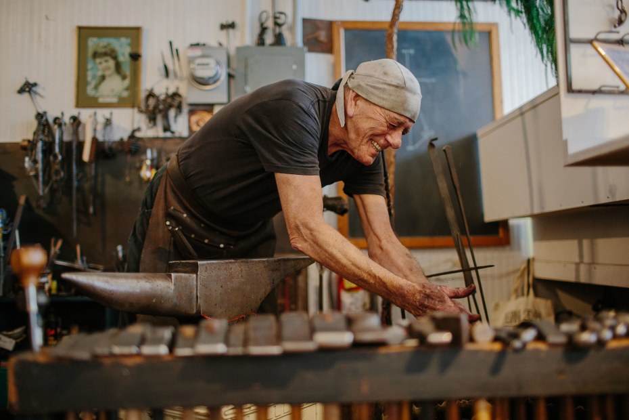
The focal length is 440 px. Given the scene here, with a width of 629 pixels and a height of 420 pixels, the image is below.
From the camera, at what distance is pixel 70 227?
3217 millimetres

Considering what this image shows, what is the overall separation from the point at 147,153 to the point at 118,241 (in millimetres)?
677

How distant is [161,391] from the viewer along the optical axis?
2.25 ft

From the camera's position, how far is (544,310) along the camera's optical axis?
2.55 metres

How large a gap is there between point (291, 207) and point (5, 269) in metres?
2.56

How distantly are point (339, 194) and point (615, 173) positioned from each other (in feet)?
5.83

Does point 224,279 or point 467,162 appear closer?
point 224,279

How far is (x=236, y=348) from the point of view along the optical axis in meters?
0.67

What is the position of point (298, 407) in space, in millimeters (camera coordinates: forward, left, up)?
(770, 28, -342)

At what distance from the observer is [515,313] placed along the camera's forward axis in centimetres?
261

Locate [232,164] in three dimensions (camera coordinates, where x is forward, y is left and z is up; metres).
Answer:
(1.50, 0.28, 0.15)

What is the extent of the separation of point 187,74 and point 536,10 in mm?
2359

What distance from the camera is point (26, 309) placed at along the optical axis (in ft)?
2.39

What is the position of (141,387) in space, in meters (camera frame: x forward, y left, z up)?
(0.68, 0.27, -0.27)

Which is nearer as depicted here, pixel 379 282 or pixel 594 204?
pixel 379 282

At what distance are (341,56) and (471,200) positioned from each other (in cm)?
143

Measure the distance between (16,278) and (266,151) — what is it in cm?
248

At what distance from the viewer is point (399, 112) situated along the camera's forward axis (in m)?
1.47

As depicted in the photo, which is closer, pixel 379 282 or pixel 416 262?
pixel 379 282

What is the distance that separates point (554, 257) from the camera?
8.36ft

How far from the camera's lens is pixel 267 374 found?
0.69m

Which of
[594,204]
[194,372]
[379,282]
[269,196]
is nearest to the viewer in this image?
[194,372]

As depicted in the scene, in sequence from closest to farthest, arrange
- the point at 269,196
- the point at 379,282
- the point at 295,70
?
1. the point at 379,282
2. the point at 269,196
3. the point at 295,70
